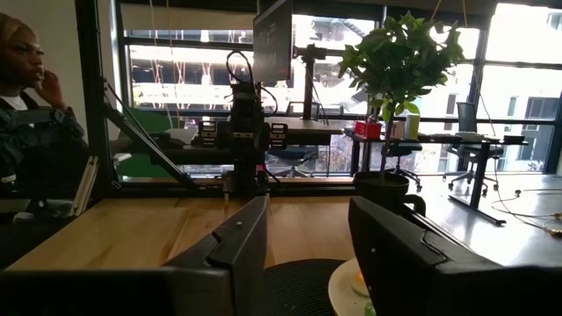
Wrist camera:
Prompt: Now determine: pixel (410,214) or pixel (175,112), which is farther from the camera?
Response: pixel (175,112)

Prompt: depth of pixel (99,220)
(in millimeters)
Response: 595 mm

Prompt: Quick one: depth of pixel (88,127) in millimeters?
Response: 671 mm

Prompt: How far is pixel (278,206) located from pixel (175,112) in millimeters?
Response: 2982 mm

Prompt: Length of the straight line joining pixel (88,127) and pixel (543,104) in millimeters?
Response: 5138 mm

